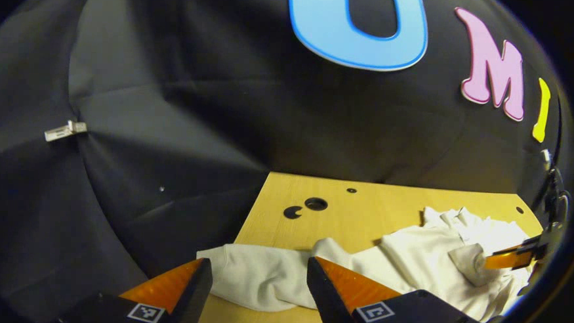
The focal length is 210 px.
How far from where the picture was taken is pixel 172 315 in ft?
0.197

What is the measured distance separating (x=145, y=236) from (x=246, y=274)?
0.375 meters

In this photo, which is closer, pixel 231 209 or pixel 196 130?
pixel 196 130

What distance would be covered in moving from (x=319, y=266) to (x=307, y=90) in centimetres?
39.7

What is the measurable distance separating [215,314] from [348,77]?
0.531 metres

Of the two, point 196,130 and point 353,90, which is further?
point 196,130

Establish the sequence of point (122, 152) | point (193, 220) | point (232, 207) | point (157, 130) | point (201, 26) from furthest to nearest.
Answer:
point (232, 207) → point (193, 220) → point (157, 130) → point (122, 152) → point (201, 26)

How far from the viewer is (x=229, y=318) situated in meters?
0.207

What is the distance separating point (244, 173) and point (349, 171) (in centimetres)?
30.2

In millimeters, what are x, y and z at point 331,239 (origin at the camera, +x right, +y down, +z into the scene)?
(77, 145, 321)

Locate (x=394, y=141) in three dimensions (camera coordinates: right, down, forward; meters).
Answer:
(0.276, -0.058, 0.485)

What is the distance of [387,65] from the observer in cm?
35.0

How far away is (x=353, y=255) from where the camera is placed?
1.105ft

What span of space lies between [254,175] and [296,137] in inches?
7.40

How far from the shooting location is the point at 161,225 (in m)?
0.496

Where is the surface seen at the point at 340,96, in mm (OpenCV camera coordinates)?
(121, -159, 431)

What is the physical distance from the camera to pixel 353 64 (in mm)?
357

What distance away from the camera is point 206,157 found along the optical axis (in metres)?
0.531

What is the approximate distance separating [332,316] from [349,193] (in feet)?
1.600

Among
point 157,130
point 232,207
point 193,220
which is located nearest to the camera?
point 157,130

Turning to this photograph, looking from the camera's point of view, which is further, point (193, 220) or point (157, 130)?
point (193, 220)

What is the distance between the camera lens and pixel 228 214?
633 millimetres

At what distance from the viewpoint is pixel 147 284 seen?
8.3 centimetres
